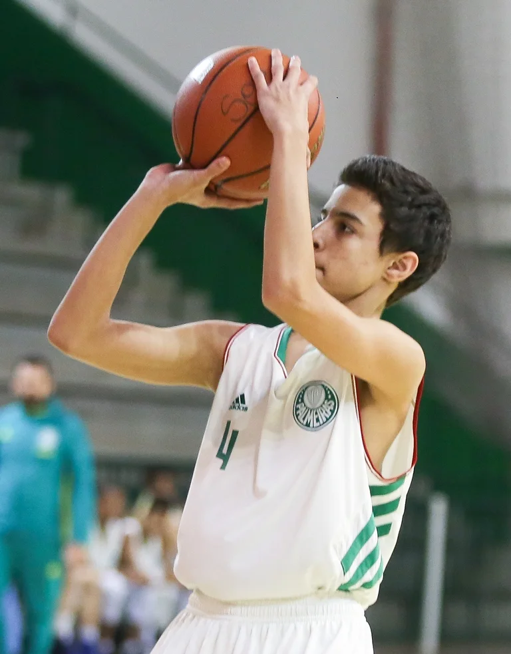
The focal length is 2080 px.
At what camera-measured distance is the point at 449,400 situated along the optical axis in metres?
11.2

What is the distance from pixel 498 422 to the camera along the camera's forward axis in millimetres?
10312

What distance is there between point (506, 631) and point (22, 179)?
18.1ft

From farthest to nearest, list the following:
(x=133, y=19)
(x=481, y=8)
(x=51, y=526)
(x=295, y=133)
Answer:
(x=133, y=19) → (x=51, y=526) → (x=481, y=8) → (x=295, y=133)

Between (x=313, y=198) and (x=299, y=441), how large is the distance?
768cm

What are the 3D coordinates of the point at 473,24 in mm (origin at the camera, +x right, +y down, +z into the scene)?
(971, -1349, 9281)

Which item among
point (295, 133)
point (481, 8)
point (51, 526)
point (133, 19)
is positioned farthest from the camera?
point (133, 19)

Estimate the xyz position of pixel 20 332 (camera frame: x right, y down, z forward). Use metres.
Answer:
(-1.62, 0.04, 14.30)

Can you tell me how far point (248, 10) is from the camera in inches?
446

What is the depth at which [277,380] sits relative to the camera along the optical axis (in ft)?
13.6

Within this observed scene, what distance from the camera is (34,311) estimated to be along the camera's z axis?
570 inches

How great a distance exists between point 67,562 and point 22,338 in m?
3.40

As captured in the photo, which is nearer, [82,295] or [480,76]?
[82,295]

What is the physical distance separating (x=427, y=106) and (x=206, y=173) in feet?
17.8

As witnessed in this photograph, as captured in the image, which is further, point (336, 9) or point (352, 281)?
point (336, 9)

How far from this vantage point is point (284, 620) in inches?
154

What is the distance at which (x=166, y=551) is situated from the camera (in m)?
12.3

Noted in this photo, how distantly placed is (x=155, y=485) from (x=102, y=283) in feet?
28.3

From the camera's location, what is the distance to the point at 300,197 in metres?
3.76

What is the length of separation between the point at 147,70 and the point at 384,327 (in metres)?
10.5

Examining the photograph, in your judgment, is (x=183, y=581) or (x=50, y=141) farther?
(x=50, y=141)

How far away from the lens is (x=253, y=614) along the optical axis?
392 centimetres

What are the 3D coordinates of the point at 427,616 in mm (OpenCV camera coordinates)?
(1019, 1715, 12344)
